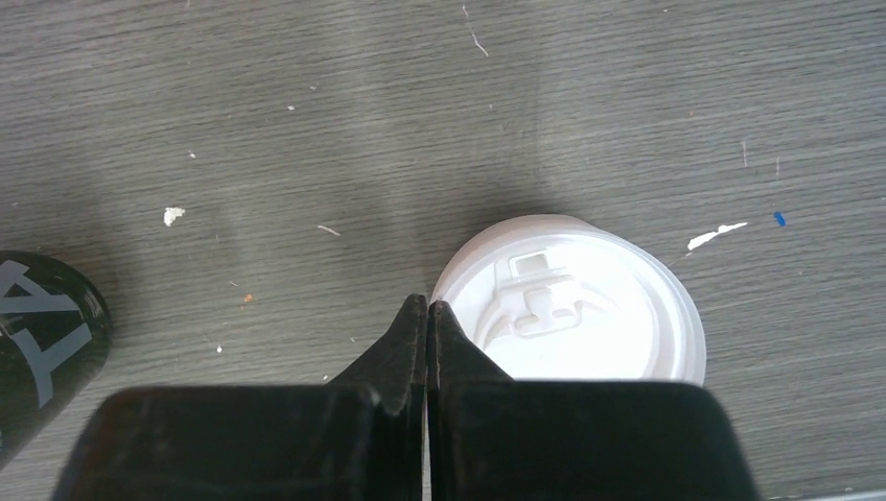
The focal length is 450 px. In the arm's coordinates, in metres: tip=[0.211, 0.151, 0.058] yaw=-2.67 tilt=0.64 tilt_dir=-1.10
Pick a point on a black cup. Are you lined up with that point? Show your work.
Black cup: pixel (53, 308)
Where the gripper would land if lowered vertically: (430, 271)
Gap right in the image: about -0.135 m
Gap up in the image: about -0.004 m
Image right, in the arm's axes = (cos(yaw), sin(yaw)) = (cos(-2.67), sin(-2.67)) = (-0.891, -0.454)
Image up, in the arm's axes = (-sin(yaw), cos(yaw)) = (0.454, -0.891)
Move = gap right * image right + gap up * image up = -0.135 * (-0.891, -0.454) + (-0.004) * (0.454, -0.891) = (0.118, 0.065) m
New position = tip + move = (0.211, 0.151) + (0.118, 0.065) = (0.329, 0.216) m
Length of the move = sqrt(0.118^2 + 0.065^2) = 0.135 m
Lined up (within 0.02 m)? 0.135 >= 0.02, so no
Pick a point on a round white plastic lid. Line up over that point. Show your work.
Round white plastic lid: pixel (574, 308)
Where the gripper would land if lowered vertically: (430, 271)
Gap right in the image: about 0.052 m
Gap up in the image: about -0.003 m
Image right, in the arm's axes = (cos(yaw), sin(yaw)) = (cos(-2.67), sin(-2.67)) = (-0.891, -0.454)
Image up, in the arm's axes = (-sin(yaw), cos(yaw)) = (0.454, -0.891)
Move = gap right * image right + gap up * image up = 0.052 * (-0.891, -0.454) + (-0.003) * (0.454, -0.891) = (-0.048, -0.021) m
New position = tip + move = (0.211, 0.151) + (-0.048, -0.021) = (0.163, 0.130) m
Length of the move = sqrt((-0.048)^2 + (-0.021)^2) = 0.052 m
Already lined up (within 0.02 m)? 0.052 >= 0.02, so no
